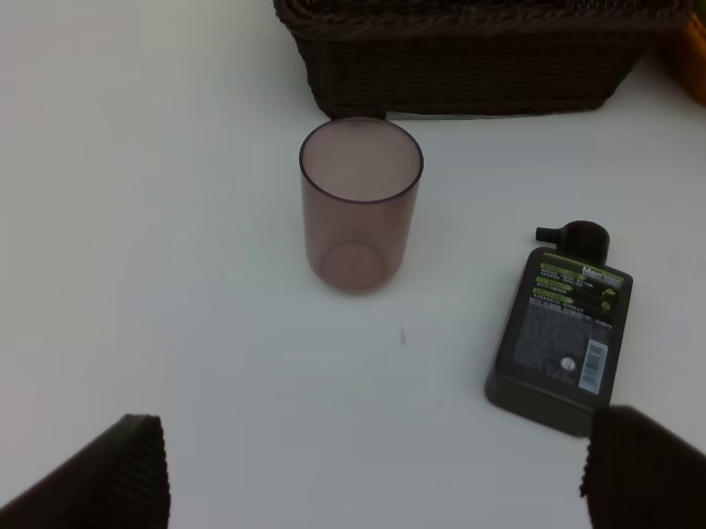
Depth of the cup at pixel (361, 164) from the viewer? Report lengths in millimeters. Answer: 413 mm
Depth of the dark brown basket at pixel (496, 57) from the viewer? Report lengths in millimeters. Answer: 476 mm
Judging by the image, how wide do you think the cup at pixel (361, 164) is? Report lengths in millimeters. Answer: 63 mm
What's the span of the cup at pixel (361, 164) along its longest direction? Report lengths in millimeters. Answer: 107 mm
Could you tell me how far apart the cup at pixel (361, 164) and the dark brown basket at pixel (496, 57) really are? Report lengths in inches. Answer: 5.6 in
